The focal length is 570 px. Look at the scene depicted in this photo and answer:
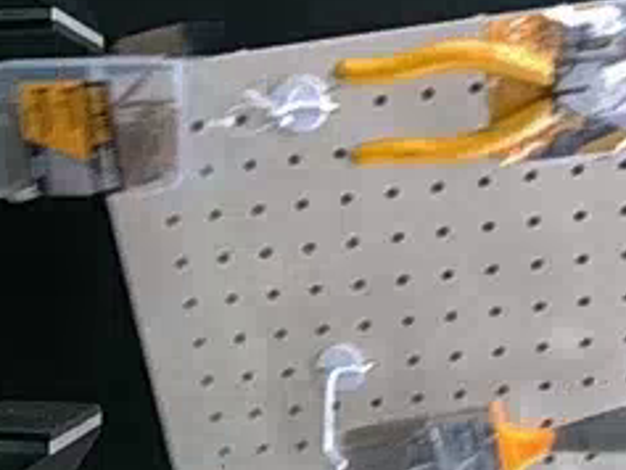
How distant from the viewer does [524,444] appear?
0.978 feet

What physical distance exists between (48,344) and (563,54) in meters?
0.423

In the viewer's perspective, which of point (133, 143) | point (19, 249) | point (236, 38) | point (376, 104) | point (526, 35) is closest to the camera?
point (526, 35)

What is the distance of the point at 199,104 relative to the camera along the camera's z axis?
0.369 meters

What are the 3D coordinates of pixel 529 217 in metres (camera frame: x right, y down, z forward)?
(0.139, -0.011, 0.355)

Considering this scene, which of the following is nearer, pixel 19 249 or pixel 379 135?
pixel 379 135

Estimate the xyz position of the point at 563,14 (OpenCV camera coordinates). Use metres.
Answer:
(0.113, -0.100, 0.248)

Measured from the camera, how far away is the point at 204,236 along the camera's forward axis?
15.25 inches

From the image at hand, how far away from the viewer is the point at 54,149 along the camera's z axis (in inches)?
11.23

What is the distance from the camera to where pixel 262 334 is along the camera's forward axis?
1.310 feet

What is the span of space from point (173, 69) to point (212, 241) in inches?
5.24

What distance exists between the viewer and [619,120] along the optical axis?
26.0cm

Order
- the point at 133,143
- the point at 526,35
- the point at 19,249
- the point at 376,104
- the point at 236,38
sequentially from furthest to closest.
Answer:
1. the point at 19,249
2. the point at 236,38
3. the point at 376,104
4. the point at 133,143
5. the point at 526,35

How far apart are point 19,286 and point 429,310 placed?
314 millimetres

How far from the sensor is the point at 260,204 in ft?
1.238

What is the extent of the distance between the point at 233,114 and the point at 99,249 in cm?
15.9

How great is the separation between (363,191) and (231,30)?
0.463 ft

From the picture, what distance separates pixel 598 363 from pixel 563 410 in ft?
0.138

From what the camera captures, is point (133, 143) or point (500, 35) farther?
point (133, 143)

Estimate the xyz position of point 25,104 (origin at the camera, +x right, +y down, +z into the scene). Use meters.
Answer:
(-0.135, -0.062, 0.280)

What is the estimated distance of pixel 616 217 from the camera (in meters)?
0.347

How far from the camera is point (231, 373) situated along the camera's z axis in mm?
410
